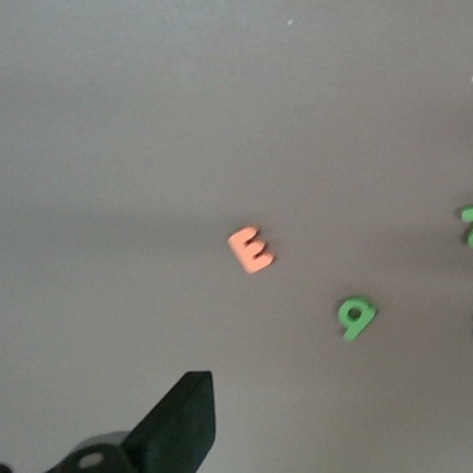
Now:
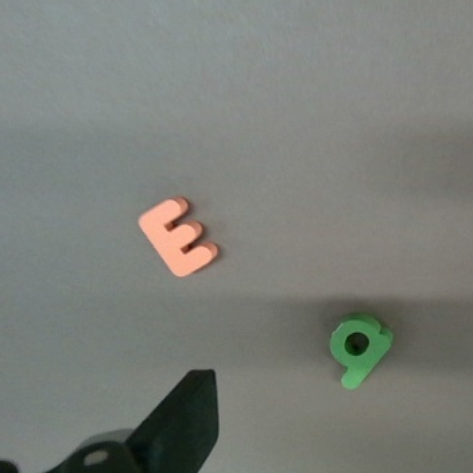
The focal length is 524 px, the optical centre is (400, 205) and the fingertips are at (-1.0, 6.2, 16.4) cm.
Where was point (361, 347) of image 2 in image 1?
[356, 316]
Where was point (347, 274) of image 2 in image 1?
[350, 273]
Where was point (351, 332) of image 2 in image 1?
[351, 307]
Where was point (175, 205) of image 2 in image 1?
[251, 230]
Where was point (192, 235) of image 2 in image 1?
[259, 248]
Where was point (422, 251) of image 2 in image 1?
[395, 261]
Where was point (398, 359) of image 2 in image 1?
[378, 323]
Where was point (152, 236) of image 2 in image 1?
[235, 249]
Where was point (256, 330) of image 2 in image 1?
[293, 305]
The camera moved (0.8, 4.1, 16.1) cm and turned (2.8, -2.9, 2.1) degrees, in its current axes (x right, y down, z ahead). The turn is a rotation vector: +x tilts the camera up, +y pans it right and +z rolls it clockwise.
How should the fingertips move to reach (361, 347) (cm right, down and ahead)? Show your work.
Same point in image 1: (356, 316)
Lens distortion: small
Corrected for the turn = (356, 316) rotated by (-2.8, 2.9, -2.1) degrees = (387, 344)
Shift in x = 387 − 361 = 26 px
Pixels from centre = 387 − 400 = -13 px
Depth = (focal length × move right − pixels from centre × move ahead) / shift = (524 × 0.8 − (-13) × 16.1) / 26 = (419.2 − (-209.3)) / 26 = 628.5 / 26 = 24.2 cm
Right of the camera = (x − centre x) × depth / focal length = (361 − 400) × 24.2 / 524 = -1.8 cm
Down from the camera = (y − centre y) × depth / focal length = (347 − 205) × 24.2 / 524 = 6.6 cm
From the fingertips = (right, down, depth) − fingertips = (-1.8, 6.6, 24.2) − (-1.0, 6.2, 16.4) = (-0.8, 0.4, 7.8) cm
Would the fingertips close on that exact spot? no
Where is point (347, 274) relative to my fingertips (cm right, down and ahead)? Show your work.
Same point in image 1: (350, 273)
Lens distortion: small
Corrected for the turn = (350, 273) rotated by (-2.8, 2.9, -2.1) degrees = (379, 300)
Shift in x = 379 − 347 = 32 px
Pixels from centre = 379 − 400 = -21 px
Depth = (focal length × move right − pixels from centre × move ahead) / shift = (524 × 0.8 − (-21) × 16.1) / 32 = (419.2 − (-338.1)) / 32 = 757.3 / 32 = 23.7 cm
Right of the camera = (x − centre x) × depth / focal length = (347 − 400) × 23.7 / 524 = -2.4 cm
Down from the camera = (y − centre y) × depth / focal length = (274 − 205) × 23.7 / 524 = 3.1 cm
From the fingertips = (right, down, depth) − fingertips = (-2.4, 3.1, 23.7) − (-1.0, 6.2, 16.4) = (-1.4, -3.1, 7.3) cm
Would the fingertips close on that exact spot? no
